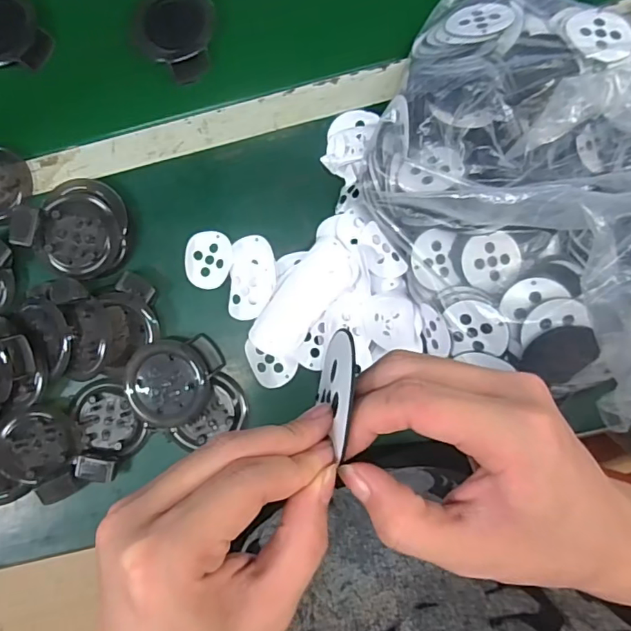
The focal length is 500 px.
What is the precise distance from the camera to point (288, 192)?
548mm

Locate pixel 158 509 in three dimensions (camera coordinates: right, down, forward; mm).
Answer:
(-54, 66, 165)

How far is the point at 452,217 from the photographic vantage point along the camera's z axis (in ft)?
1.568

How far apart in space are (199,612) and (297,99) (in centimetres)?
51.6

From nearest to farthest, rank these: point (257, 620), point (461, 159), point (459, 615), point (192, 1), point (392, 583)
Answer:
point (257, 620)
point (459, 615)
point (392, 583)
point (461, 159)
point (192, 1)

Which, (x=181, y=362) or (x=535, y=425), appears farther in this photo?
(x=181, y=362)

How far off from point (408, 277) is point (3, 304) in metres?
0.441

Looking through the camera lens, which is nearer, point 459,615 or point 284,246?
point 459,615

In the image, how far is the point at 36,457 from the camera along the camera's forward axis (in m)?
0.513

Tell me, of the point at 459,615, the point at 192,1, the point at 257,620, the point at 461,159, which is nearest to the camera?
the point at 257,620

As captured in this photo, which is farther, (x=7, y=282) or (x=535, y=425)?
(x=7, y=282)

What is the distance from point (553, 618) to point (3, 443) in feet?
1.683

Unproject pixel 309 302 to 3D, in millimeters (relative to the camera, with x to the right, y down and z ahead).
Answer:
(-9, -14, 531)

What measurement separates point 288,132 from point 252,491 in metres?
0.460

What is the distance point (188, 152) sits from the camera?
21.42 inches

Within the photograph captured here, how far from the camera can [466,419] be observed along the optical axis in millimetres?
178

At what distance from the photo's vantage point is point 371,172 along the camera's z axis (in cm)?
50.0

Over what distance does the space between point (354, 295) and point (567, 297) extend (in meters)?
0.190

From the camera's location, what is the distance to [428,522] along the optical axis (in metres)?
0.185

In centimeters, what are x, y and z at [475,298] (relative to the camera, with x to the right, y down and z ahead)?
(14.2, -1.6, 47.9)

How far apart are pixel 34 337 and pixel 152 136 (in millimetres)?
255

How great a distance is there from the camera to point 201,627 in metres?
0.155

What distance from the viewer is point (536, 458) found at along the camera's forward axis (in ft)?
0.574
